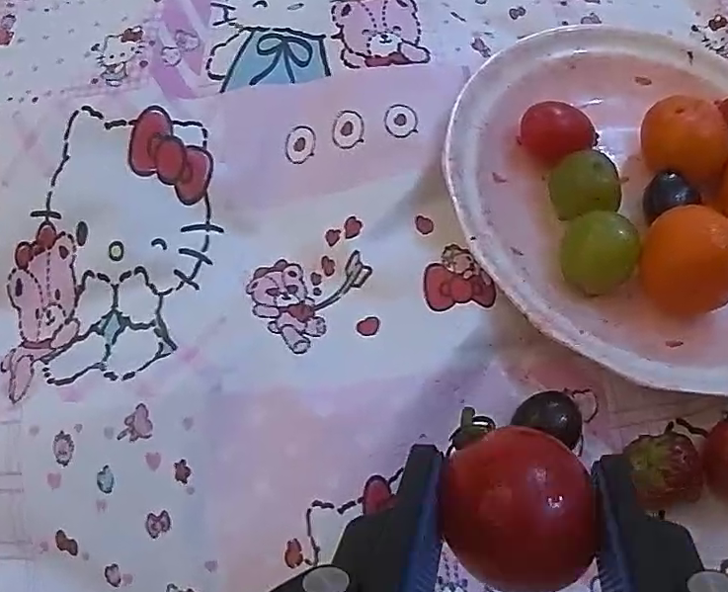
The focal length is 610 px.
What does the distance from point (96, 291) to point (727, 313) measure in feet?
0.862

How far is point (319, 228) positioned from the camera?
0.248 m

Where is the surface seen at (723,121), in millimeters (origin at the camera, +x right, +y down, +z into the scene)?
(158, -82, 232)

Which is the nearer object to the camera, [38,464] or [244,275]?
[38,464]

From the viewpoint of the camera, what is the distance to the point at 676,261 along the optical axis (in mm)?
204

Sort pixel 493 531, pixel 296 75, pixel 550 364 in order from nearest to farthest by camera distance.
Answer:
pixel 493 531 → pixel 550 364 → pixel 296 75

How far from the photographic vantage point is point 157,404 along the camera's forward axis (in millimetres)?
193

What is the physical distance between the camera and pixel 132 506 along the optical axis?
18.2 centimetres

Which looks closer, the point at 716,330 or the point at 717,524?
the point at 717,524

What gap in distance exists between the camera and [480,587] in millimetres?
176

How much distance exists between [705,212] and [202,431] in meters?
0.199

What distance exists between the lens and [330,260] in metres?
0.240

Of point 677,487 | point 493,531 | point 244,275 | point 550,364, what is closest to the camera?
point 493,531

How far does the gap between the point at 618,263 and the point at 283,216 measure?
5.38 inches

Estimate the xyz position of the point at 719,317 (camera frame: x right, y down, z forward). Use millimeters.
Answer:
(146, 8, 221)

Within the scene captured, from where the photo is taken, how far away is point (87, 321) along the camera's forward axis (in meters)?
0.230

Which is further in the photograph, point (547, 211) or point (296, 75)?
point (296, 75)

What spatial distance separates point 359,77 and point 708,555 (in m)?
0.245

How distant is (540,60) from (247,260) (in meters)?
0.164

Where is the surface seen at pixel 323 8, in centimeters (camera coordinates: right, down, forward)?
(-2.7, -14.6, 29.0)

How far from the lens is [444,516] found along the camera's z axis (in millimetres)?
107

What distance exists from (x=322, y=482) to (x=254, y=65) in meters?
0.192

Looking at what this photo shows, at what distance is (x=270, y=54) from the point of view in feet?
0.905
